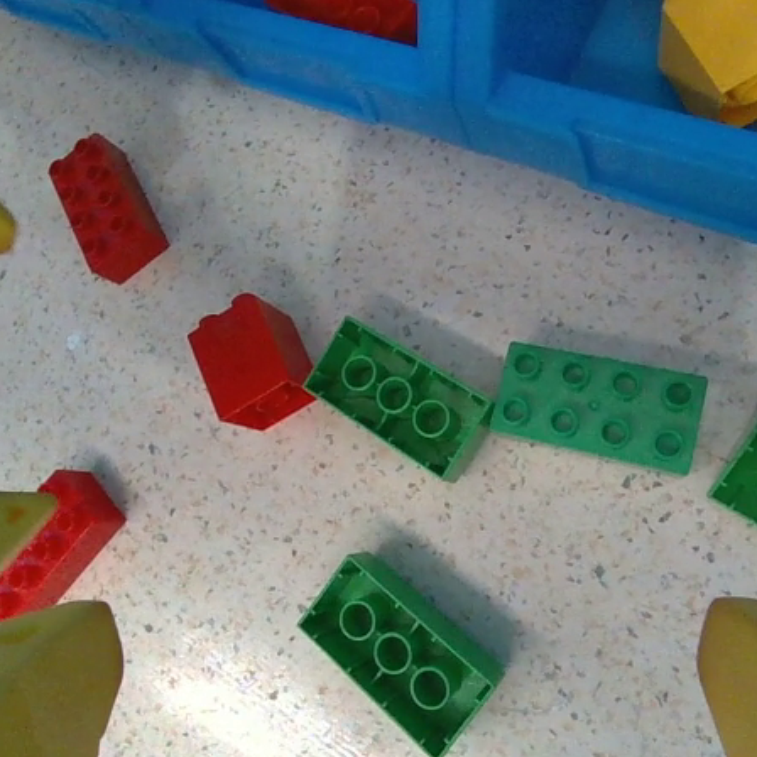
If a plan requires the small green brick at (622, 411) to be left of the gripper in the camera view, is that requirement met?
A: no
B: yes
A
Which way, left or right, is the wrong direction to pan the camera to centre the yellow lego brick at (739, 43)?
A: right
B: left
B
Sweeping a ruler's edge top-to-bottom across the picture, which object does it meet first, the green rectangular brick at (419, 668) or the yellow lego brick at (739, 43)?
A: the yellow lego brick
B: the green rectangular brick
A
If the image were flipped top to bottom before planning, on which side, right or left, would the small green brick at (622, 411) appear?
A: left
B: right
B
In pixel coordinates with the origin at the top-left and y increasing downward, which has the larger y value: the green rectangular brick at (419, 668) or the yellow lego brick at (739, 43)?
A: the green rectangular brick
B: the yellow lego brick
A
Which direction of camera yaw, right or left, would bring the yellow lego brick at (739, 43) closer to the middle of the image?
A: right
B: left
A
